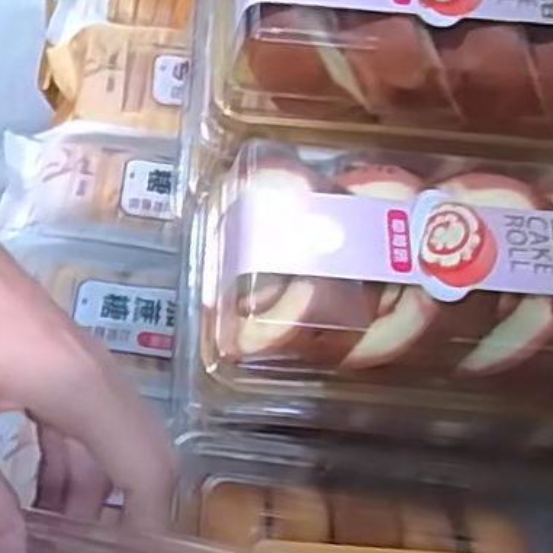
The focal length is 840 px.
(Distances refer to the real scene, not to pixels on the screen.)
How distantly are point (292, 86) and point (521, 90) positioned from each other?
0.100 meters

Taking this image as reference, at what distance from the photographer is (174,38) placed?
0.737 m

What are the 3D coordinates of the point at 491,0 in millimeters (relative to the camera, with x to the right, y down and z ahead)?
(89, -118, 378)

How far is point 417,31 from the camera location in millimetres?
375

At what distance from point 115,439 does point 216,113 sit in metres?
0.200

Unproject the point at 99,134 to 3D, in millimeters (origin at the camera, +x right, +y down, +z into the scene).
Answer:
(-149, -120, 695)

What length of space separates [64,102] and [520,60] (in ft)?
1.490

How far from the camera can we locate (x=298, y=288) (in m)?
0.325

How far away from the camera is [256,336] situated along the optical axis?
331mm

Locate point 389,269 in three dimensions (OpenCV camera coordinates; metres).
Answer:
(0.040, -0.003, 0.321)

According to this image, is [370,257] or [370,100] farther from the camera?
[370,100]

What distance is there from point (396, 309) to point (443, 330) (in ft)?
0.061

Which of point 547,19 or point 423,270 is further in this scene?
point 547,19

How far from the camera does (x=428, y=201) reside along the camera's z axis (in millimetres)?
338

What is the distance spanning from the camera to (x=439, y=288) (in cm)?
32.3

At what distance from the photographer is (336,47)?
0.364 metres

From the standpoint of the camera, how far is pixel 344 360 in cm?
33.5

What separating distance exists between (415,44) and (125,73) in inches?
15.61

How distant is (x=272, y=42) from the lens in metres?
0.362

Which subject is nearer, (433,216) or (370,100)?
(433,216)

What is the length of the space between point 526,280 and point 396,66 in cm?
11.2
